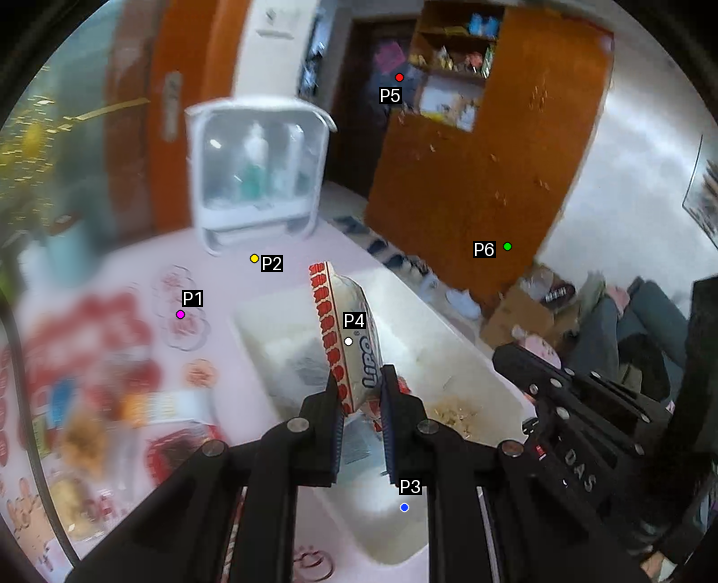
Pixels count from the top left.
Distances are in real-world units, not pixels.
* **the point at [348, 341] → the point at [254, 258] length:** 18.8 inches
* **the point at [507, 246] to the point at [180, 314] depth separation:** 43.5 inches
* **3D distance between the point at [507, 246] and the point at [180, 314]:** 65.8 inches
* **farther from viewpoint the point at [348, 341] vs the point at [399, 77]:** The point at [399, 77]
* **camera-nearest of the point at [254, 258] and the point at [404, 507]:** The point at [404, 507]
